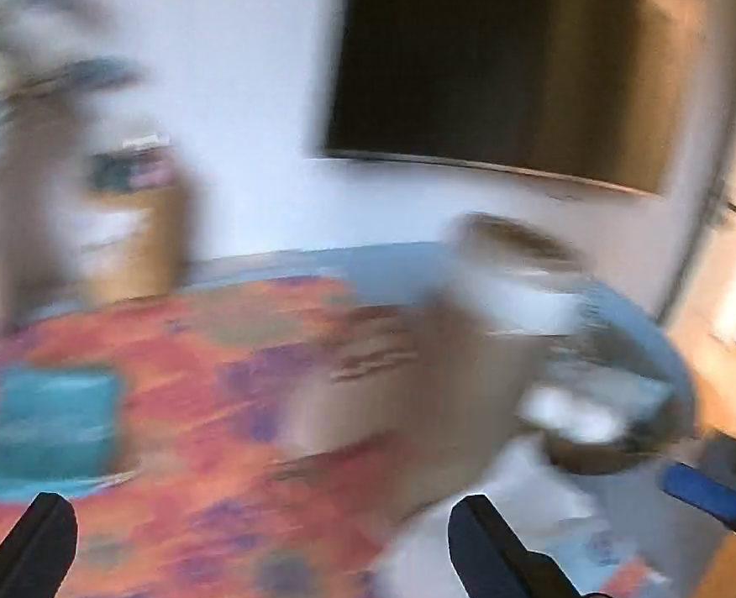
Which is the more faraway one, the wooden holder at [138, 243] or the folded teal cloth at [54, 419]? The wooden holder is the farther one.
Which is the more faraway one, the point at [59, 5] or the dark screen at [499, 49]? The dark screen at [499, 49] is the farther one.
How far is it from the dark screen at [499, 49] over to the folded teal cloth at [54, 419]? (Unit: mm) Looks like 609 mm.
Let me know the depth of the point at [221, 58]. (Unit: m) Its depth is about 0.480 m.
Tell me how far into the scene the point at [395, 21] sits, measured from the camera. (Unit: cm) Estimated at 47.1 cm.
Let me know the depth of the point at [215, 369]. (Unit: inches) Looks like 16.0 in.
